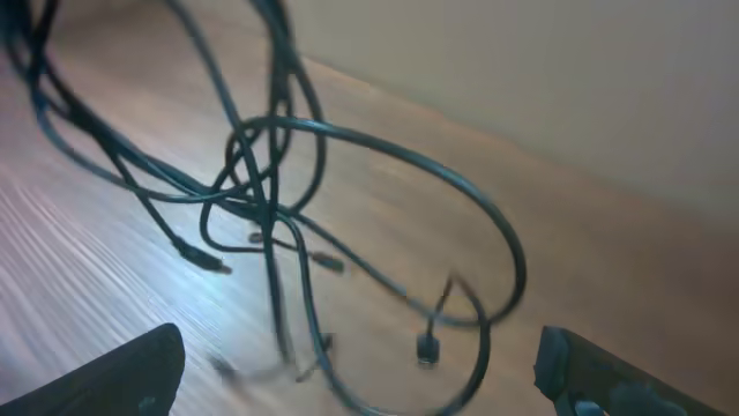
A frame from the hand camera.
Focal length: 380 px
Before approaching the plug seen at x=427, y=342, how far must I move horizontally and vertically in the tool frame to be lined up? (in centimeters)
Right: 6.7 cm; down: 23.6 cm.
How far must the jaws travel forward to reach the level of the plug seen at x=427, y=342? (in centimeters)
Around 24.2 cm.
